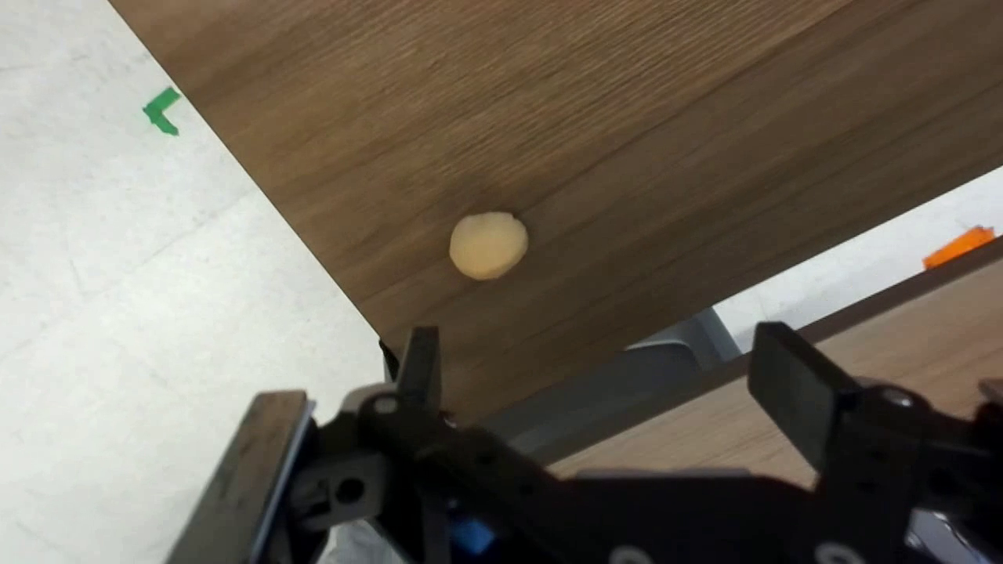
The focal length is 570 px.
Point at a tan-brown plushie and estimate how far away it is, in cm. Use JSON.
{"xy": [489, 246], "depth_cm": 36.2}
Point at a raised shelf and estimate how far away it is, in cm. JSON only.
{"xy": [690, 431], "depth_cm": 32.1}
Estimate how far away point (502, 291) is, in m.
0.418
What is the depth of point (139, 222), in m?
1.075
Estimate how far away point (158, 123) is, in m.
0.990
